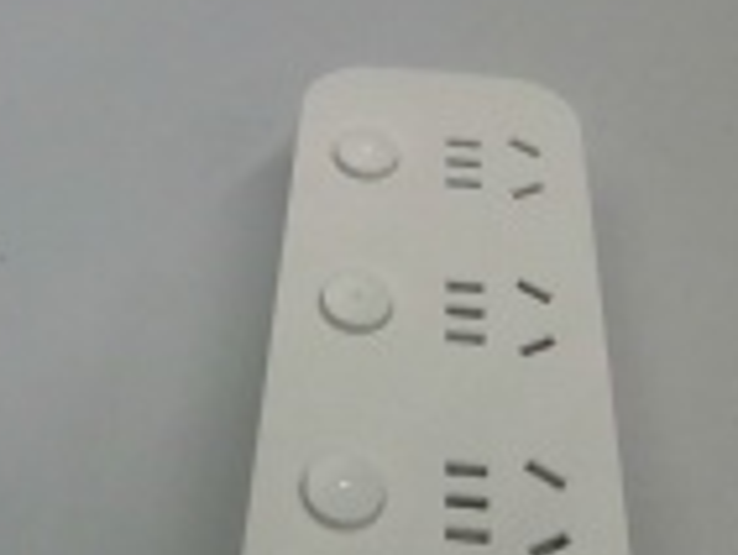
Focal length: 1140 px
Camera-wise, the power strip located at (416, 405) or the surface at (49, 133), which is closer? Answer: the power strip located at (416, 405)
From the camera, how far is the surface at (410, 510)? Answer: about 209 mm
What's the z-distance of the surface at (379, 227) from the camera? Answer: about 249 mm
